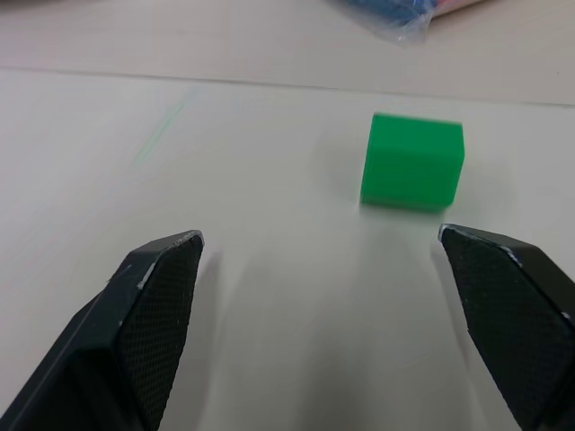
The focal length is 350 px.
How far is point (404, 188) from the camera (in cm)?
12.0
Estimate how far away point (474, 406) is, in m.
0.081
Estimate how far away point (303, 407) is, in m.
0.087
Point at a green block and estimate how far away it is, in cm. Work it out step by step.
Pixel: (414, 159)
Edges: (366, 157), (461, 169)
Span in pixels = sqrt((461 - 366)^2 + (169 - 157)^2) = 96 px
Physical span: about 3.0 cm
Distance from the camera = focal length * physical span / span in pixels = 350 * 3.0 / 96 = 10.9 cm
